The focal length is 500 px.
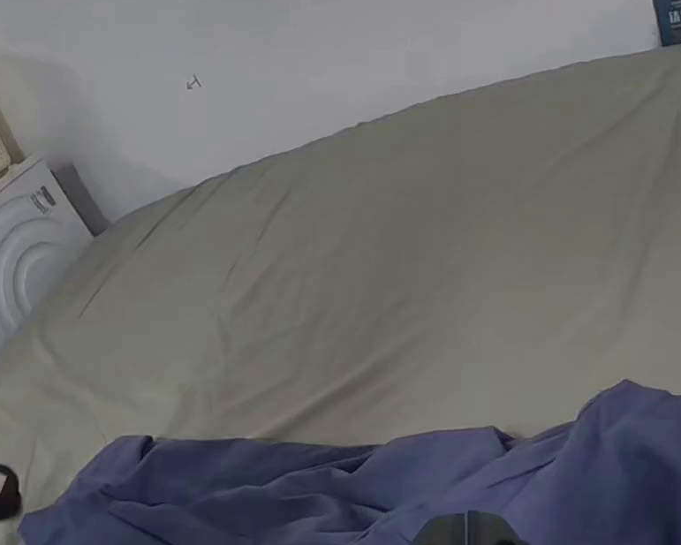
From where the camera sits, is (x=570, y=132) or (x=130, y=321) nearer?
(x=570, y=132)

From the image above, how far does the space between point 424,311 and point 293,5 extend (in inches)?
39.89

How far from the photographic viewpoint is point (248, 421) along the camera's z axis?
18.08 inches

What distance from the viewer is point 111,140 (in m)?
1.55

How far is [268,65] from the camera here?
1.27m

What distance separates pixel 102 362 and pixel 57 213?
1037 mm

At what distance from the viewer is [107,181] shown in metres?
1.66

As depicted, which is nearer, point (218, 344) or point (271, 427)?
point (271, 427)

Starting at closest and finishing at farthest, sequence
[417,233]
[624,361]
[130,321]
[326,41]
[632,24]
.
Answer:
[624,361] < [417,233] < [130,321] < [632,24] < [326,41]

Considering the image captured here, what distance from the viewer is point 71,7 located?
51.64 inches

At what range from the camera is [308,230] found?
0.75 meters

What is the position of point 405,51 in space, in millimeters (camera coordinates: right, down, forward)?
(139, -542, 1153)

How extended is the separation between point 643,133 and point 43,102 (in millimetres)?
1799

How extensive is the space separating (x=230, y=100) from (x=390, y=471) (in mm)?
1267

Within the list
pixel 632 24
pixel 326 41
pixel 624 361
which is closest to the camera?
pixel 624 361

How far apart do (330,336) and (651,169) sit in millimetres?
402

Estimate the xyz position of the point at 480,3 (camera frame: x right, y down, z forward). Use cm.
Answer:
(29.5, -63.5, 103.5)

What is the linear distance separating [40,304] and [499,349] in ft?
4.17

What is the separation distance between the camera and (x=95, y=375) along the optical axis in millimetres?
701

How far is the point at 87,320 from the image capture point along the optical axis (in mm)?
919

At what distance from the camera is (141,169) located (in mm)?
1583

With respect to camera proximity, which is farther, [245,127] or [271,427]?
[245,127]

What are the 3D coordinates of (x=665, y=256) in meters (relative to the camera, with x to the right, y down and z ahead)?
(0.279, -0.018, 0.370)
